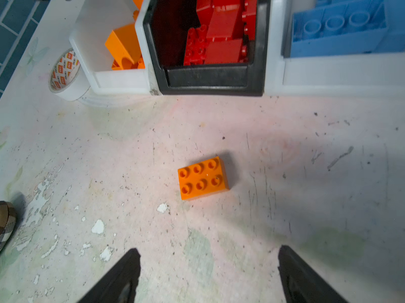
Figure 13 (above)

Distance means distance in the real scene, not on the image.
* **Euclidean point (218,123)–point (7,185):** 0.426 m
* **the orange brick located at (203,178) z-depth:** 0.173 m
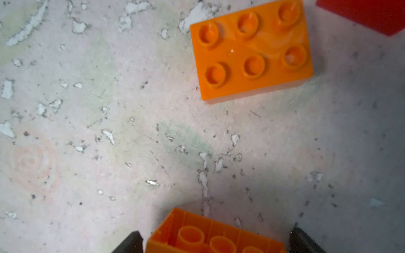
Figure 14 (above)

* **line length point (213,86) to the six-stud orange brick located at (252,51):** 0.022 m
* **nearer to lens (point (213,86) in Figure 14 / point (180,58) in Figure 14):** point (213,86) in Figure 14
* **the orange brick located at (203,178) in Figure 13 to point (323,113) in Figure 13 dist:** 0.134 m
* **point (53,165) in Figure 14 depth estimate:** 0.120 m
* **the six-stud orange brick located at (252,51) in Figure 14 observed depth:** 0.076 m
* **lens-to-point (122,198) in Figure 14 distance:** 0.111 m
